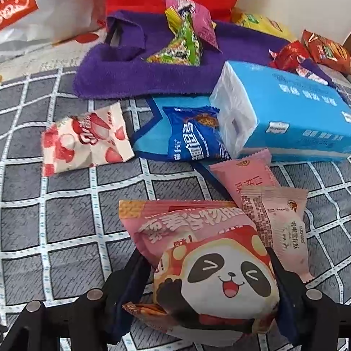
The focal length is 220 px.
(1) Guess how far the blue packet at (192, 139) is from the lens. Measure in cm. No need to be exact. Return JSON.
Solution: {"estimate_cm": 18}
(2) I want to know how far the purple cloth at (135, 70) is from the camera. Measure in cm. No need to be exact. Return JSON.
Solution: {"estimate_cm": 19}
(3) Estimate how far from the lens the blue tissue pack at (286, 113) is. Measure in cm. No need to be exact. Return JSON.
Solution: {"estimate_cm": 15}
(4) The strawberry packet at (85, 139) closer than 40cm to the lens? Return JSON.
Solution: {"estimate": true}
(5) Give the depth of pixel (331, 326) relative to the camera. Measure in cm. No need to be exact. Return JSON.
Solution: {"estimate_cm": 4}
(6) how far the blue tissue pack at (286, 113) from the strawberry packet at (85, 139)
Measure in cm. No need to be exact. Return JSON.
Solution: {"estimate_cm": 15}
